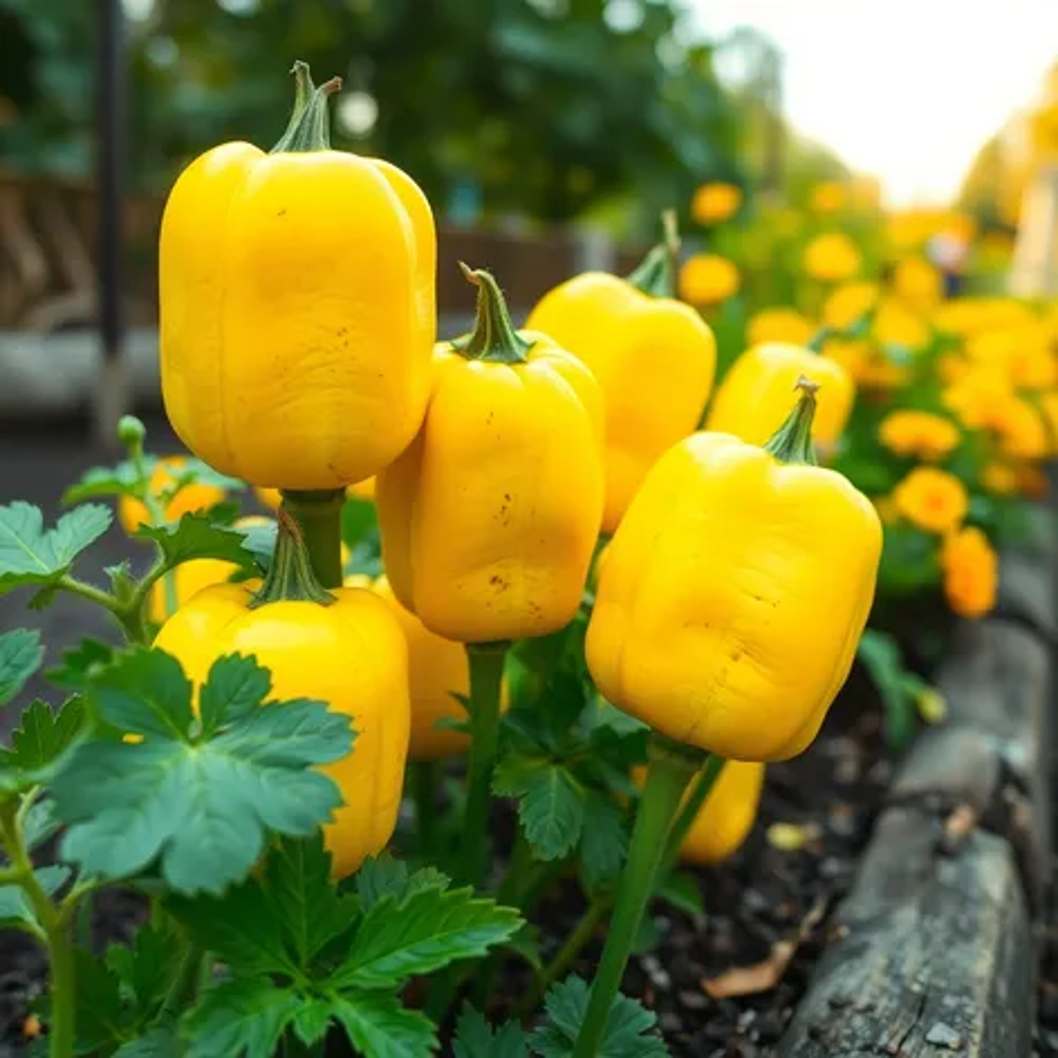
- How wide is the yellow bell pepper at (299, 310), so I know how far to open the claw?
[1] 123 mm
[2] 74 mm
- 2
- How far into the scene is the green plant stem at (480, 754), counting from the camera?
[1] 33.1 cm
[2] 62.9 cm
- 2
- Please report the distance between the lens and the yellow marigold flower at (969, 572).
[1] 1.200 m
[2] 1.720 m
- 1
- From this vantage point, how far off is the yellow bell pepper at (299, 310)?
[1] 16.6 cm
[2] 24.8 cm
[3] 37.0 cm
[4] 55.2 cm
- 4
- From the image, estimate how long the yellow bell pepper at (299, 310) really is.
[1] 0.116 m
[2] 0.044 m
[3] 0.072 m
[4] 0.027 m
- 1
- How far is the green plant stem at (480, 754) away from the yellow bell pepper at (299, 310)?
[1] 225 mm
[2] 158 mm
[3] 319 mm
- 2
